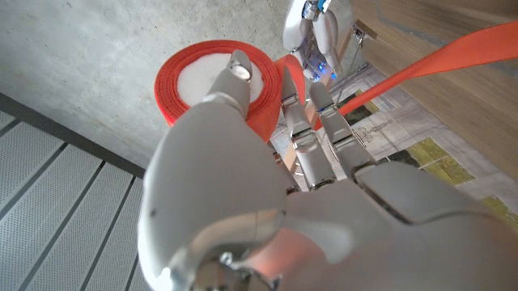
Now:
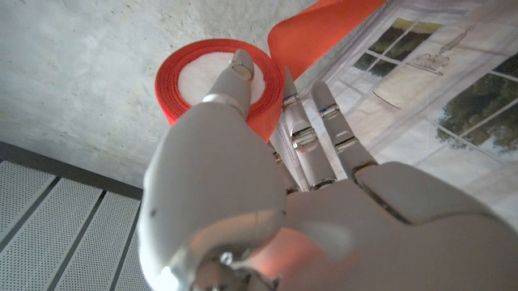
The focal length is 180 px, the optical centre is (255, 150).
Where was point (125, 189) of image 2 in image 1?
[121, 162]
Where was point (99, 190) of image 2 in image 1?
[100, 160]
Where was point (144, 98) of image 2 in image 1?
[154, 95]
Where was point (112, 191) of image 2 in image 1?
[110, 163]
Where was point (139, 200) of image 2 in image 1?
[132, 175]
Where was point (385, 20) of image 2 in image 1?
[352, 87]
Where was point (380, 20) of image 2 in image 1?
[350, 85]
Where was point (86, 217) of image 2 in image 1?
[87, 182]
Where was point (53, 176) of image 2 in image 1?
[62, 141]
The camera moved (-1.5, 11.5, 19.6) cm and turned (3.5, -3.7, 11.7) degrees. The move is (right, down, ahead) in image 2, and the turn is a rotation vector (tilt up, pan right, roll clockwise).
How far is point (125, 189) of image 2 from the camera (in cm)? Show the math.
Match in image 1: (121, 162)
Lens distortion: small
Corrected for the turn = (121, 162) rotated by (-3.5, 3.7, -11.7) degrees = (143, 197)
Shift in x = 143 − 125 = 18 px
Pixels from centre = 143 − 255 = -112 px
Depth = (focal length × move right − pixels from centre × move ahead) / shift = (180 × (-1.5) − (-112) × 19.6) / 18 = (-270 − (-2195.2)) / 18 = 1925.2 / 18 = 107.0 cm
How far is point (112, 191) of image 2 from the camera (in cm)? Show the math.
Match in image 1: (110, 163)
Lens distortion: small
Corrected for the turn = (110, 163) rotated by (-3.5, 3.7, -11.7) degrees = (133, 200)
Shift in x = 133 − 112 = 21 px
Pixels from centre = 133 − 255 = -122 px
Depth = (focal length × move right − pixels from centre × move ahead) / shift = (180 × (-1.5) − (-122) × 19.6) / 21 = (-270 − (-2391.2)) / 21 = 2121.2 / 21 = 101.0 cm
